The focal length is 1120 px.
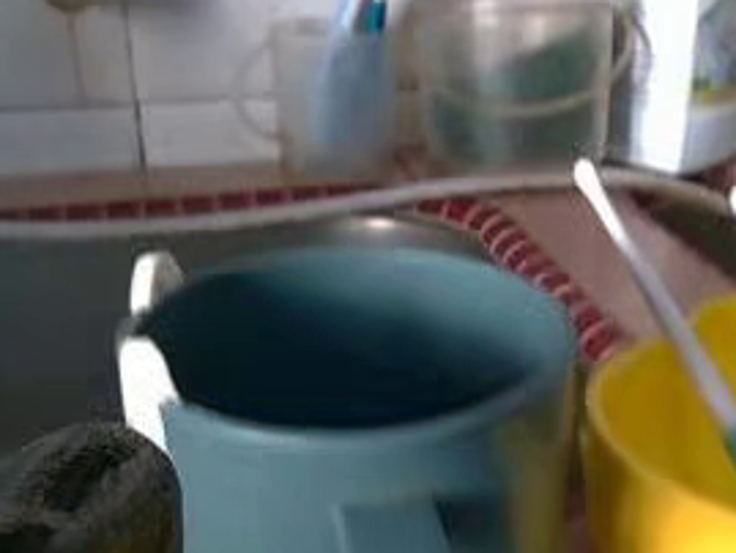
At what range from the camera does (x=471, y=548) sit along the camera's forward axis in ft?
0.55

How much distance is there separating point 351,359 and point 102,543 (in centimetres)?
15.5

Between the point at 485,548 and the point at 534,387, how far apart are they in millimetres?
27

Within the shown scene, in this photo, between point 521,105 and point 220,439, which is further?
point 521,105

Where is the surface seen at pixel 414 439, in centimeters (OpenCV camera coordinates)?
(0.7, 2.4, 15.7)

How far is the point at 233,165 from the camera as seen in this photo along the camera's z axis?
0.65m

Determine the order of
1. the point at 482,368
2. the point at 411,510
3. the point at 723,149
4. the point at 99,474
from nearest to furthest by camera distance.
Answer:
1. the point at 99,474
2. the point at 411,510
3. the point at 482,368
4. the point at 723,149

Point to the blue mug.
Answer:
(343, 529)

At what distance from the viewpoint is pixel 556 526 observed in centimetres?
19.5

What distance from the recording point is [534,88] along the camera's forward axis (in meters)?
0.56

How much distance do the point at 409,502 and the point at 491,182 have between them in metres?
0.43

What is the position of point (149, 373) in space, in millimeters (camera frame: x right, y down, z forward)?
(-34, 15, 173)

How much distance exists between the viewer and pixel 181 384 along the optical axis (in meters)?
0.20

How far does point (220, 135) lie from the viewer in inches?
25.68

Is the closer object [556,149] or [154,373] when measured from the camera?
[154,373]

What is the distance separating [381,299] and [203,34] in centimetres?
43.4

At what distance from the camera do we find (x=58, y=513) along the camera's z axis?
0.08 m

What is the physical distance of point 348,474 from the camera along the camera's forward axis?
15.6 cm
